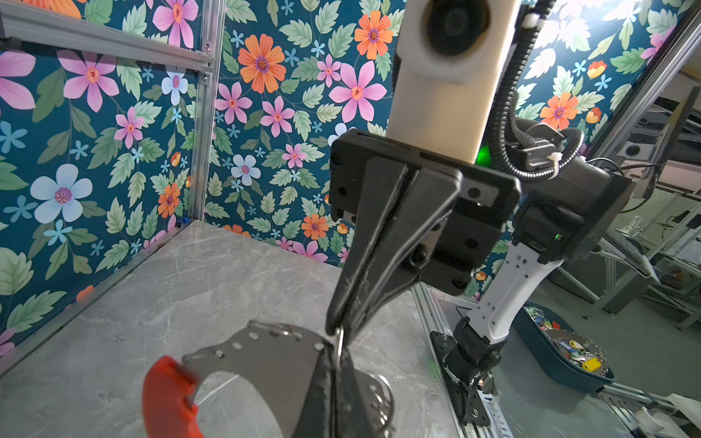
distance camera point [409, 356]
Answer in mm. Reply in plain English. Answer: Looking through the camera, point [409, 356] is about 573 millimetres away.
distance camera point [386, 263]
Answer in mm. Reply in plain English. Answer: Looking through the camera, point [386, 263] is about 99 millimetres away.
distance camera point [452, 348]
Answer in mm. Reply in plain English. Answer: Looking through the camera, point [452, 348] is about 621 millimetres away.
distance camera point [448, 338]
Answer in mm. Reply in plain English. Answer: Looking through the camera, point [448, 338] is about 644 millimetres away.
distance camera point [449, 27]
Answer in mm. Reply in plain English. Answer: Looking through the camera, point [449, 27] is about 85 millimetres away.
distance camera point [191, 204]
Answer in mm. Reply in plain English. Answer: Looking through the camera, point [191, 204] is about 742 millimetres away.
